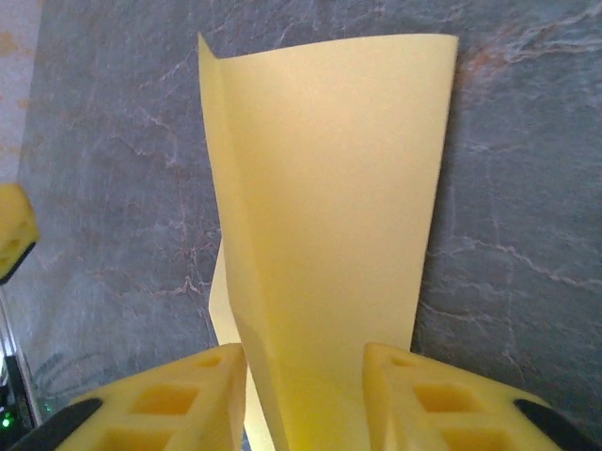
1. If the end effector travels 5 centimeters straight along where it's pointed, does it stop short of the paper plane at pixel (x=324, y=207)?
no
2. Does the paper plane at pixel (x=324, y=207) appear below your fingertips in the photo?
no
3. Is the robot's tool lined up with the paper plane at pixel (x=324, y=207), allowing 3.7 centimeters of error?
yes
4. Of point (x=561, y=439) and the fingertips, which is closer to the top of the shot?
the fingertips
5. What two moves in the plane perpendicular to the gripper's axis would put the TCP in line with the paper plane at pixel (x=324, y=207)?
right by 0.6 centimeters; up by 2.5 centimeters
